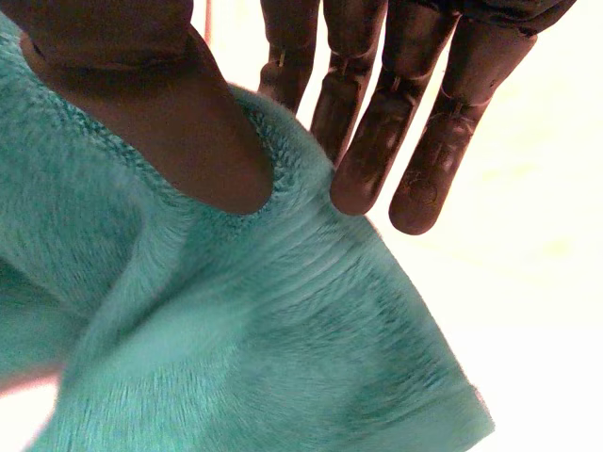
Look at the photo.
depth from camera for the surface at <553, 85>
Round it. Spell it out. fifty centimetres
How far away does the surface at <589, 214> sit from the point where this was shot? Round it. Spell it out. fifty centimetres
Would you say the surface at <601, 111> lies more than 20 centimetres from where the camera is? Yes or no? yes
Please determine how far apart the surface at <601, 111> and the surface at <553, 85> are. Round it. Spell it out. seven centimetres
